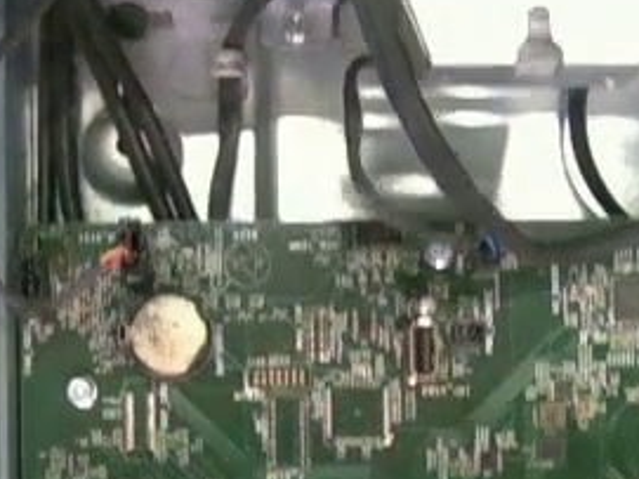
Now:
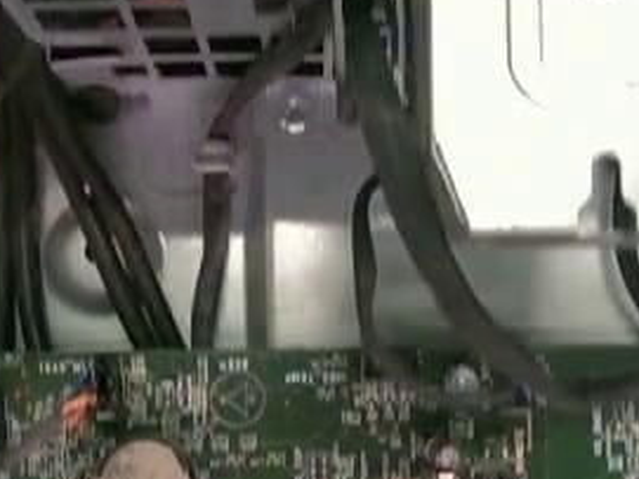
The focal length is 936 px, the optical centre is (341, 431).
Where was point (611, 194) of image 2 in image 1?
[543, 38]
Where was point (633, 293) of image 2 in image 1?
[587, 182]
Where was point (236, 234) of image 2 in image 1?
[247, 131]
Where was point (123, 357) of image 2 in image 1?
[150, 228]
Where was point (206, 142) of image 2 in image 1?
[221, 52]
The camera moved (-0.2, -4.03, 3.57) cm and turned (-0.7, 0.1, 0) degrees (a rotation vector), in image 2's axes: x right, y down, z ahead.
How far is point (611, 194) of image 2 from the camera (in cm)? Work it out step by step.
Same point in image 1: (543, 38)
Lens distortion: small
With the camera's turn undone = (543, 38) rotated by (0.7, -0.1, 0) degrees = (542, 25)
Disparity in y = 25 - 194 = -169 px
Pixels from centre = 25 - 431 = -406 px
Depth = (focal length * move down - pixels from centre * move ahead) / disparity = (936 * (-4.03) - (-406) * 3.57) / (-169) = (-3772.08 - (-1449.42)) / (-169) = -2322.66 / (-169) = 13.7 cm
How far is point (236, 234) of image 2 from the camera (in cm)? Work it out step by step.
Same point in image 1: (247, 131)
Lens distortion: small
With the camera's turn undone = (247, 131) rotated by (0.7, -0.1, 0) degrees = (245, 118)
Disparity in y = 118 - 234 = -116 px
Pixels from centre = 118 - 431 = -313 px
Depth = (focal length * move down - pixels from centre * move ahead) / disparity = (936 * (-4.03) - (-313) * 3.57) / (-116) = (-3772.08 - (-1117.41)) / (-116) = -2654.67 / (-116) = 22.9 cm
